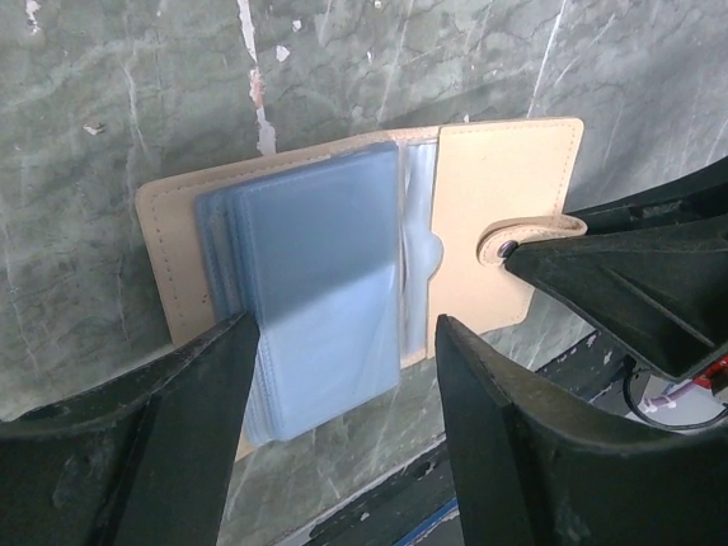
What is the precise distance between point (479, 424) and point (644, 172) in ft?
0.866

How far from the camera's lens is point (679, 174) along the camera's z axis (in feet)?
1.062

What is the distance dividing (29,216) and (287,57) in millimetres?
78

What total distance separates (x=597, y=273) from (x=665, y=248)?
0.027 metres

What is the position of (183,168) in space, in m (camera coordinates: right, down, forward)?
(-0.049, -0.028, 0.134)

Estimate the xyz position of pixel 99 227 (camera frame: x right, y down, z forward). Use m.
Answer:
(-0.068, -0.012, 0.127)

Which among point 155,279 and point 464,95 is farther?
point 464,95

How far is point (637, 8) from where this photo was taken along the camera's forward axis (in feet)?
0.750

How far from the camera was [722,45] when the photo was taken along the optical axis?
0.293 metres

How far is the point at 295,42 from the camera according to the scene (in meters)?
0.139

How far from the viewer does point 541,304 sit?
27.7 centimetres

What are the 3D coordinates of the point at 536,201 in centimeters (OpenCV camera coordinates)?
(7.0, -2.9, 19.9)

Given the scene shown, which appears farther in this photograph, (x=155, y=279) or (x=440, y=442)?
(x=440, y=442)

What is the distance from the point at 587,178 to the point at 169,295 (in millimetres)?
215

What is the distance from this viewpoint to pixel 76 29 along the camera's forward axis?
109mm

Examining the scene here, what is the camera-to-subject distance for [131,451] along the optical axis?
0.240 ft

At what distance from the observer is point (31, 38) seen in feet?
0.344

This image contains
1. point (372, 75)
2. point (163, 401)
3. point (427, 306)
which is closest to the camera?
point (163, 401)

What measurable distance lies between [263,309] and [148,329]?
3.4 centimetres

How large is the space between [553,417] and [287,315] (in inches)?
3.81

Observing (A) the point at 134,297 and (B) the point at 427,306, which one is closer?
(A) the point at 134,297

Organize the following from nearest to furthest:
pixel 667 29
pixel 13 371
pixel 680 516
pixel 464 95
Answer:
pixel 680 516, pixel 13 371, pixel 464 95, pixel 667 29

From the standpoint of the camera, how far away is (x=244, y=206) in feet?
0.440
